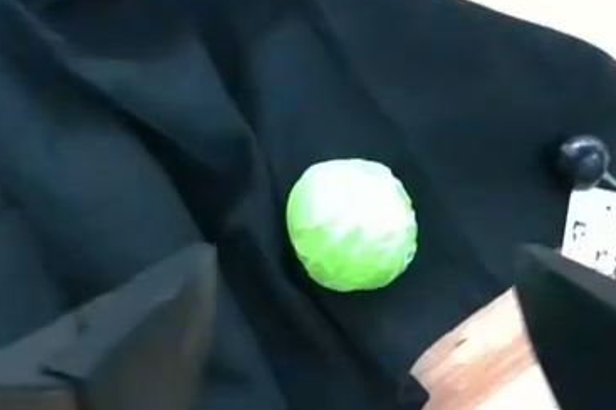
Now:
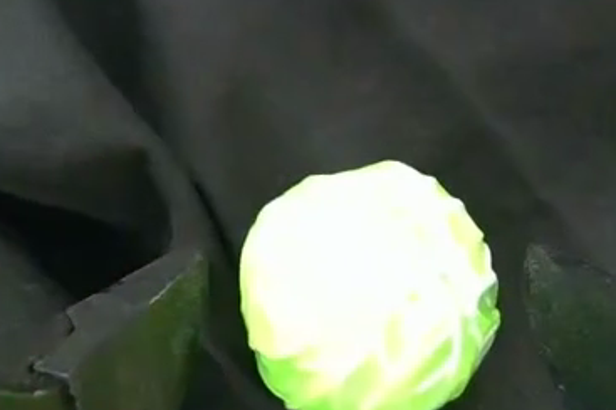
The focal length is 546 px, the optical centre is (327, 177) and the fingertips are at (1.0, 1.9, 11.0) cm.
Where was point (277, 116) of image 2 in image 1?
[312, 130]
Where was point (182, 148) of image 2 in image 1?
[261, 140]
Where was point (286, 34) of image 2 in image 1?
[321, 94]
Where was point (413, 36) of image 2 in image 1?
[383, 105]
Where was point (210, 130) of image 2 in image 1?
[277, 132]
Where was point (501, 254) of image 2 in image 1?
[420, 214]
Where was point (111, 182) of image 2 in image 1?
[228, 148]
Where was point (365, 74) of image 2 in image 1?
[357, 120]
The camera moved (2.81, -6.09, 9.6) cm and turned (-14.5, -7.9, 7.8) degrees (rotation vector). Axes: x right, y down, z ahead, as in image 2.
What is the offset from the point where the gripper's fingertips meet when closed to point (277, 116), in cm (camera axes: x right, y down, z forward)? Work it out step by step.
Same point in image 1: (312, 130)
Lens distortion: small
With the camera's turn undone = (312, 130) rotated by (14.5, 7.9, -7.8) degrees = (372, -19)
Shift in y = -19 - 116 = -135 px
Pixels from centre = -19 - 177 = -196 px
Depth = (focal length × move down - pixels from centre × move ahead) / shift = (546 × (-6.09) - (-196) × 9.6) / (-135) = (-3325.14 - (-1881.6)) / (-135) = -1443.54 / (-135) = 10.7 cm
Right of the camera = (x - centre x) × depth / focal length = (277 - 327) × 10.7 / 546 = -1.0 cm
Down from the camera = (y - centre y) × depth / focal length = (116 - 177) × 10.7 / 546 = -1.2 cm
From the fingertips = (right, down, depth) - fingertips = (-1.0, -1.2, 10.7) - (1.0, 1.9, 11.0) = (-2.0, -3.1, -0.3) cm
If I closed now, would that point be between the fingertips? no
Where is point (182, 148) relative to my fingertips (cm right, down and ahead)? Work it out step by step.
Same point in image 1: (261, 140)
Lens distortion: small
With the camera's turn undone = (261, 140) rotated by (14.5, 7.9, -7.8) degrees = (321, 1)
Shift in y = 1 - 148 = -147 px
Pixels from centre = 1 - 177 = -176 px
Depth = (focal length × move down - pixels from centre × move ahead) / shift = (546 × (-6.09) - (-176) × 9.6) / (-147) = (-3325.14 - (-1689.6)) / (-147) = -1635.54 / (-147) = 11.1 cm
Right of the camera = (x - centre x) × depth / focal length = (182 - 327) × 11.1 / 546 = -2.9 cm
Down from the camera = (y - centre y) × depth / focal length = (148 - 177) × 11.1 / 546 = -0.6 cm
From the fingertips = (right, down, depth) - fingertips = (-2.9, -0.6, 11.1) - (1.0, 1.9, 11.0) = (-3.9, -2.5, 0.1) cm
If I closed now, would that point be between the fingertips? no
